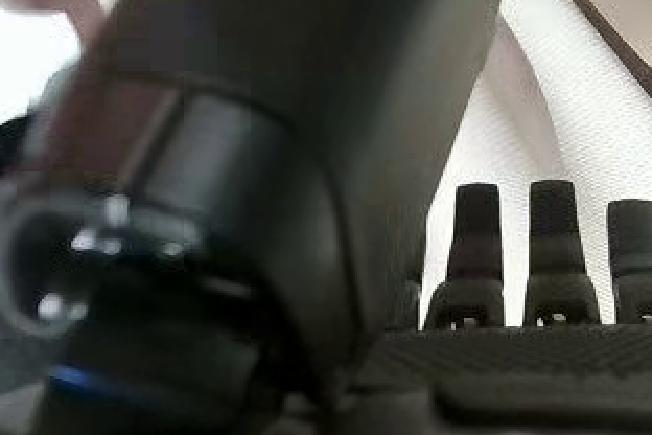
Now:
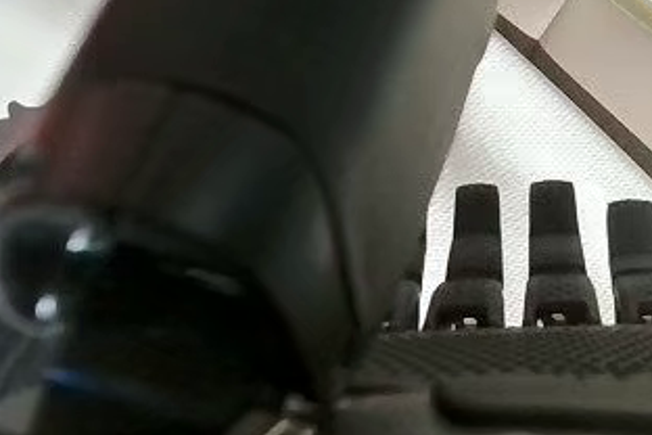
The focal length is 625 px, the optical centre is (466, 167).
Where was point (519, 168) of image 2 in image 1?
hidden
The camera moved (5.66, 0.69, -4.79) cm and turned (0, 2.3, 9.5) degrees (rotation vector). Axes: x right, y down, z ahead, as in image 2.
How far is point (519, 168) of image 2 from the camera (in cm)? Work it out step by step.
Match in image 1: hidden, so can't triangulate
Depth by eye ~ 45.4 cm
